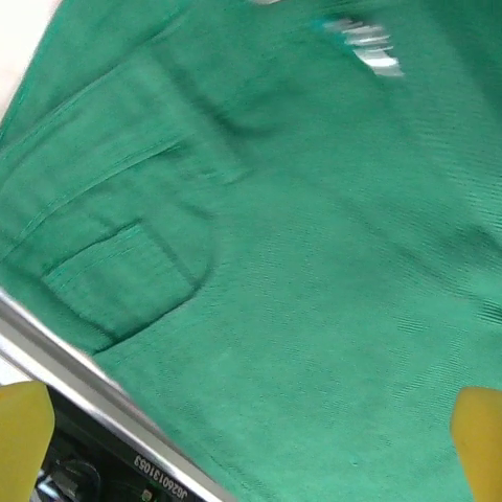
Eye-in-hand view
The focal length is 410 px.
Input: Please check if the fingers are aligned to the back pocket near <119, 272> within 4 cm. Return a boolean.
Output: False
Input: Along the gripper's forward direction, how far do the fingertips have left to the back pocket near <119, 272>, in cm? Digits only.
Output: 9.6
